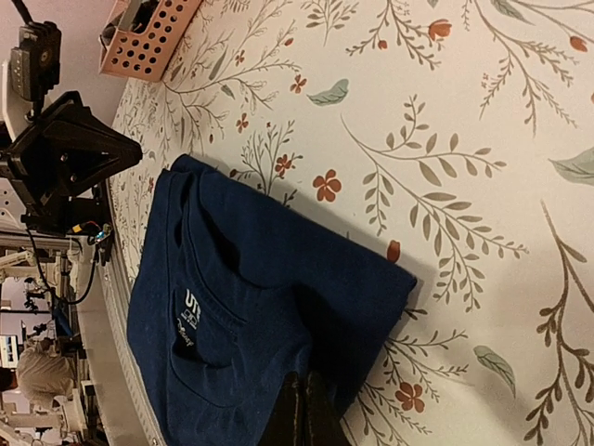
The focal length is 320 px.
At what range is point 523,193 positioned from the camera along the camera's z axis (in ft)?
0.298

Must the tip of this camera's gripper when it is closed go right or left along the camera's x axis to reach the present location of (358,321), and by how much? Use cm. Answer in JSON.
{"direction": "right", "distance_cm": 2.2}

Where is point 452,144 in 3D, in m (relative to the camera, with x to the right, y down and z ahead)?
(0.060, -0.030, 0.111)

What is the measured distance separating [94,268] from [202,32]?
489 millimetres

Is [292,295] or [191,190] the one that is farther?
[191,190]

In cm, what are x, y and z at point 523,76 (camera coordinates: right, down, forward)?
(8.5, -5.4, 9.0)

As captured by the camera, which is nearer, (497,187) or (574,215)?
(574,215)

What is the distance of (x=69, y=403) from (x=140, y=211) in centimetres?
92.2

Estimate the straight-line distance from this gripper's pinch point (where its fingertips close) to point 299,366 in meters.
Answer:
0.020

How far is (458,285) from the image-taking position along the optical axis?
10.6 centimetres

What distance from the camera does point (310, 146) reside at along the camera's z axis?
164mm

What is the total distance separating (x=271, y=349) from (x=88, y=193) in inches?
23.26

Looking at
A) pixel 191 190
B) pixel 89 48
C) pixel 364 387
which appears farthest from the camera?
pixel 89 48

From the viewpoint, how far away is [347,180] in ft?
0.478

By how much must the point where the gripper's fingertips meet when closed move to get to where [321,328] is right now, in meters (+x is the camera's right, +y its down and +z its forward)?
(0.008, -0.008, 0.034)

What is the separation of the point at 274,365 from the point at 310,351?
1.8cm

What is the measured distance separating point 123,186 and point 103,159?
23.1 centimetres

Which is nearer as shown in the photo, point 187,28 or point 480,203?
point 480,203

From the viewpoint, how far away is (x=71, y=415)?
0.708 metres

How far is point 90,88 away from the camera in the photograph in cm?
52.5

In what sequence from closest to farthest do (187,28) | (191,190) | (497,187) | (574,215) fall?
(574,215)
(497,187)
(191,190)
(187,28)

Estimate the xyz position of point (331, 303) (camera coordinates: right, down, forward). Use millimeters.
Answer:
(13, 33, 125)

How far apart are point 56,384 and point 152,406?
289.8 cm

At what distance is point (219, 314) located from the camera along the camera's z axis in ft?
0.520

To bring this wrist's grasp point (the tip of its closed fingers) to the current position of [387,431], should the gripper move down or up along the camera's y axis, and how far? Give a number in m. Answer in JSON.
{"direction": "down", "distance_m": 0.042}

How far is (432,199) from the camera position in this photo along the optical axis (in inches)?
4.57

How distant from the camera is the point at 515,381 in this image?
84 mm
